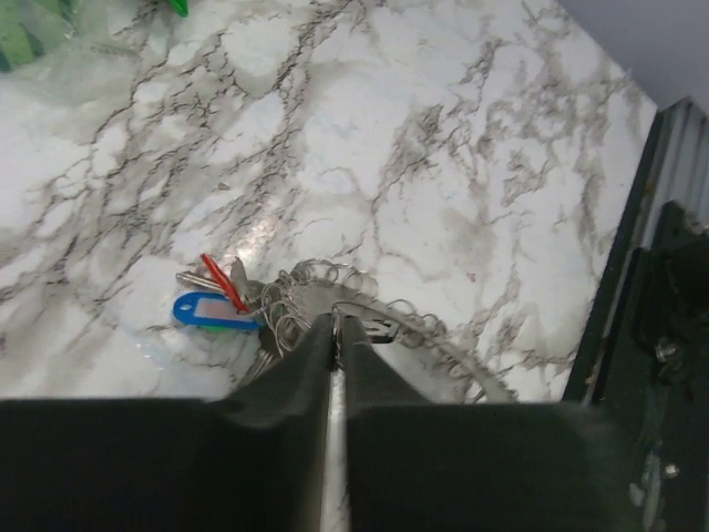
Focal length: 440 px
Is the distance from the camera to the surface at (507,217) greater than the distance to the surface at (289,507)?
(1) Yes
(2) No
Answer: 1
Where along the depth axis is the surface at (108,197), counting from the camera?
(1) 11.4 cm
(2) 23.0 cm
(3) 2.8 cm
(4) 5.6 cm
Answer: 2
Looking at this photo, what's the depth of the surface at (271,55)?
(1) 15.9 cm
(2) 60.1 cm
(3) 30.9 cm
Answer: 3
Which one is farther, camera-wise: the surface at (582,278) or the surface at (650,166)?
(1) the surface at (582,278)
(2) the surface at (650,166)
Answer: 2
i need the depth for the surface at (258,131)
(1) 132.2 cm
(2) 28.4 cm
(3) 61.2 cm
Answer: 2
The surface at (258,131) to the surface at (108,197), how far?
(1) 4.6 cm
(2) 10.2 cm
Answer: 2
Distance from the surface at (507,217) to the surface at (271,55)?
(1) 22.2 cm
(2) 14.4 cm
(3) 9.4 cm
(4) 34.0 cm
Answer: 1
